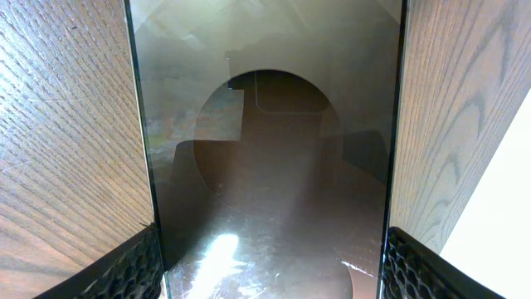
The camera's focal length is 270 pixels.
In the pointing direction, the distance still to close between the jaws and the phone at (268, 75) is 0.8 cm.
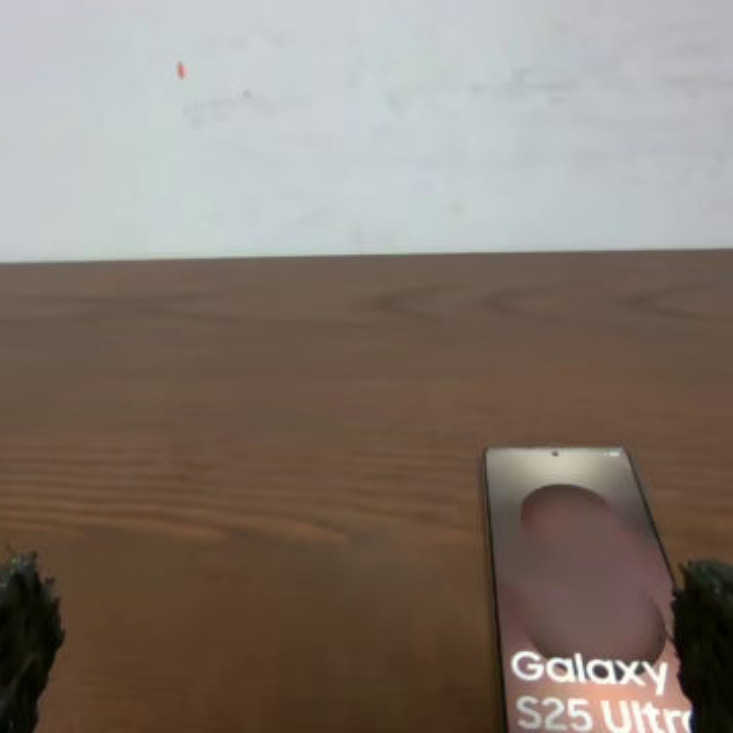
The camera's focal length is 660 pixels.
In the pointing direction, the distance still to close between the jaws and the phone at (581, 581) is 14.8 cm.
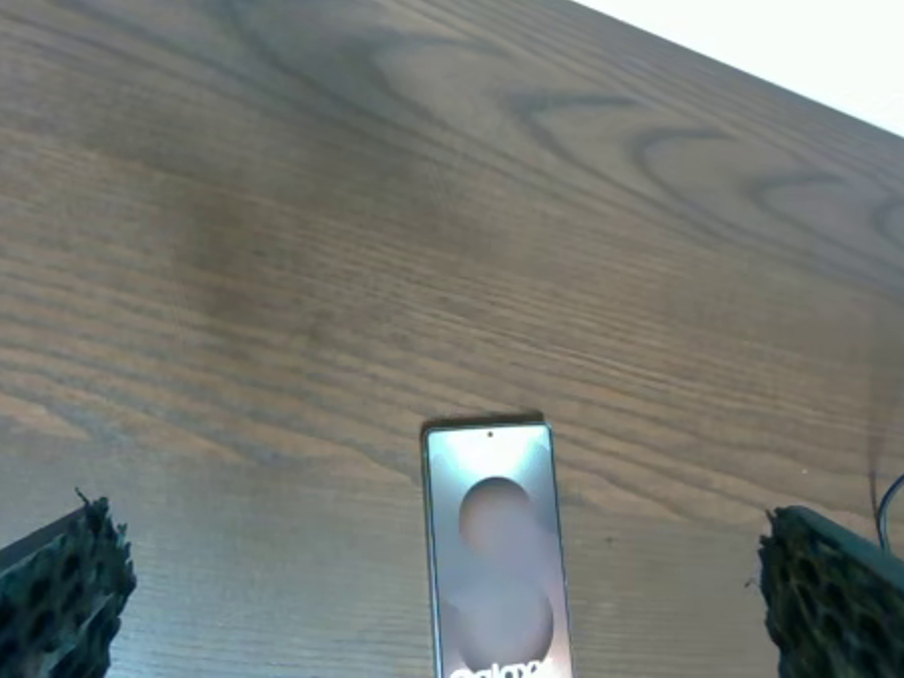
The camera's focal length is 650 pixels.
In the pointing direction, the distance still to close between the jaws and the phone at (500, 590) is 17.8 cm.
